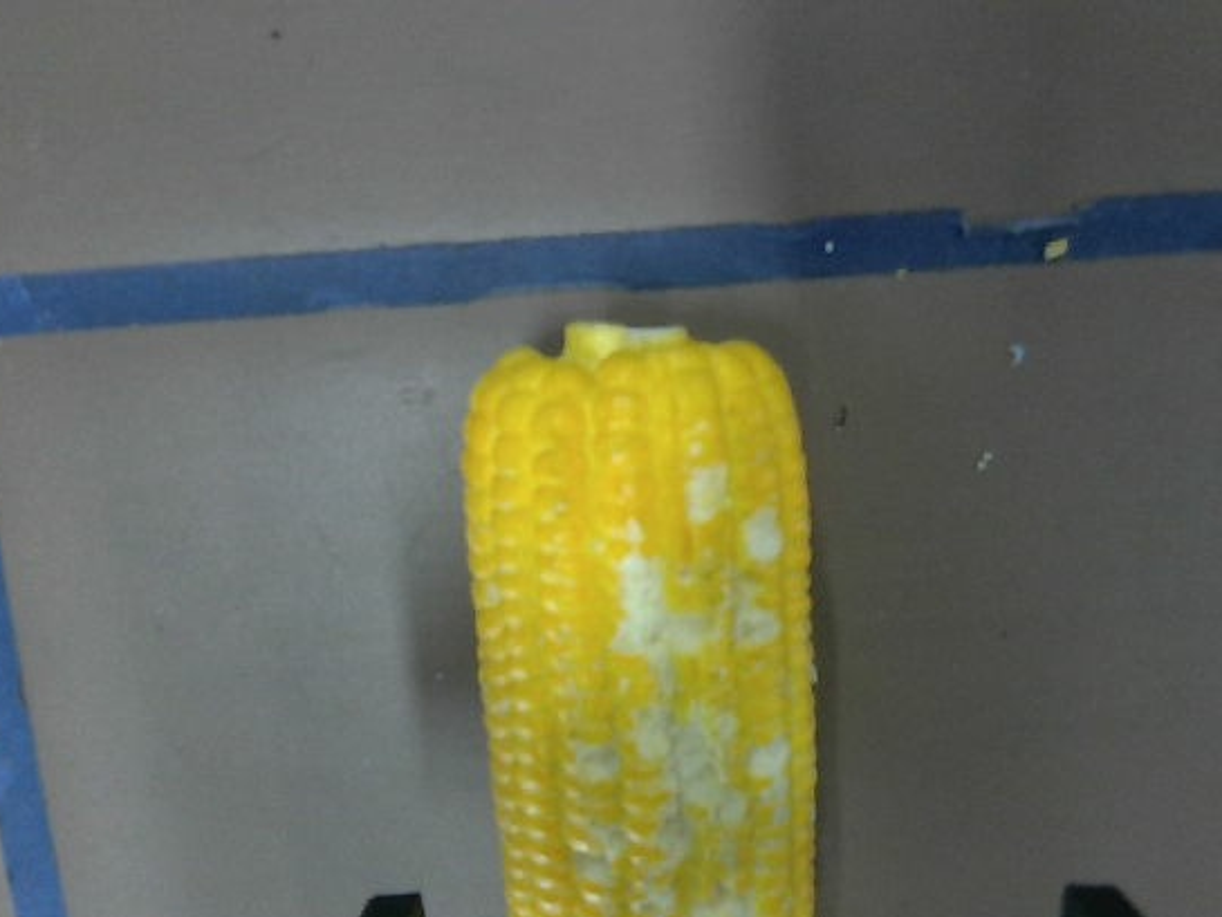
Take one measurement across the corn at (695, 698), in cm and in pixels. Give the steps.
Real span ≈ 4.8 cm
Opposite edges: (485, 705), (810, 695)
Apparent span = √((810 - 485)² + (705 - 695)²) = 325 px
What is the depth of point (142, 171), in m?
0.171
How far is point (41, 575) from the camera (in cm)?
18.5
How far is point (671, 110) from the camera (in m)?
0.170
